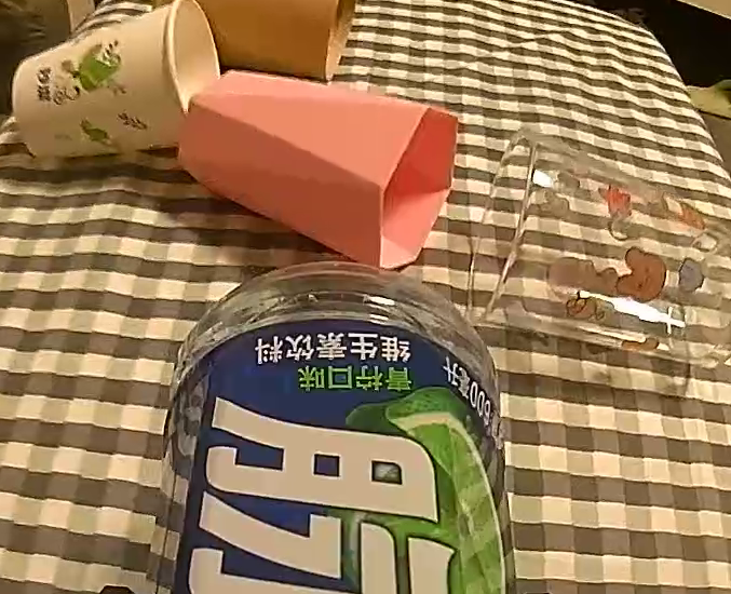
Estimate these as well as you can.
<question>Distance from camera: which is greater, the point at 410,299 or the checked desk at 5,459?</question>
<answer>The checked desk at 5,459 is the more distant one.</answer>
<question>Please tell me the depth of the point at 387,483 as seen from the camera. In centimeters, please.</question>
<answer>About 9.4 cm from the camera.</answer>
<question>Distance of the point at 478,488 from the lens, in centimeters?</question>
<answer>About 10.3 cm.</answer>
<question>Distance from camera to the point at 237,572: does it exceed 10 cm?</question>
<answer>no</answer>
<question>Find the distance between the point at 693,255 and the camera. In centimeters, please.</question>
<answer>It's 20.3 cm away.</answer>
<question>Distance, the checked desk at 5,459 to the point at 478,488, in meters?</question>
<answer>Roughly 0.168 m in a straight line.</answer>
